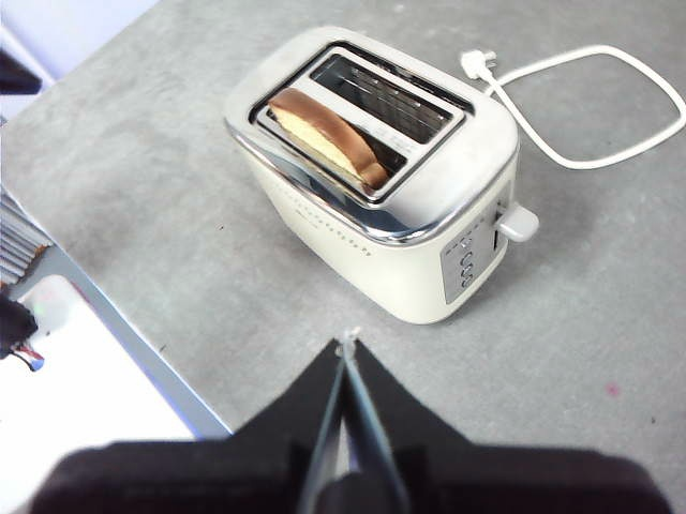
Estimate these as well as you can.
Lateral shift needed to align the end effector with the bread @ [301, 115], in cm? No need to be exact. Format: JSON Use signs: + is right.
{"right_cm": -3}

